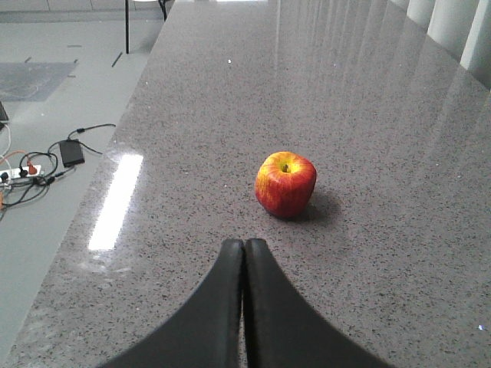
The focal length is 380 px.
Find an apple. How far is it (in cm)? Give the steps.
Pixel: (287, 175)
Edge pixels: (272, 213), (296, 154)
Size in the image = √((296 − 272)² + (213 − 154)²) = 64 px
Real size ≈ 7.4 cm
Distance from the camera = focal length × real size / size in the image = 380 × 7.4 / 64 = 43.9 cm
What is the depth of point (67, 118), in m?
2.313
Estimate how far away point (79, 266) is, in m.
0.404
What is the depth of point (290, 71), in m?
0.783
